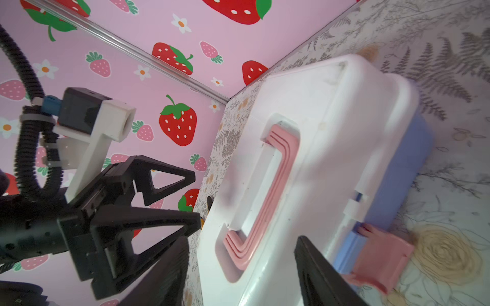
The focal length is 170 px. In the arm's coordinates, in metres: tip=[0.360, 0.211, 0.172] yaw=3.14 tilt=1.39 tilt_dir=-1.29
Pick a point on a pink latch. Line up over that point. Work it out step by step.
Pink latch: pixel (383, 258)
Spot straight below the gripper: (356, 271)
Error right in the image ≈ 0.014 m
Error up in the image ≈ 0.008 m
Image right, in the arm's axes = (cos(yaw), sin(yaw)) = (cos(3.14), sin(3.14)) = (-1.000, 0.002)
Image up, in the arm's axes = (-sin(yaw), cos(yaw)) = (-0.002, -1.000)
Move = error right × image right + error up × image up = 0.014 × (-1.000, 0.002) + 0.008 × (-0.002, -1.000) = (-0.014, -0.008) m
Target = tip + move = (0.360, 0.211) + (-0.014, -0.008) = (0.346, 0.203) m
Distance to move = √((-0.014)² + (-0.008)²) = 0.016 m
Lined up before moving (within 0.02 m)? 0.016 < 0.02, so yes
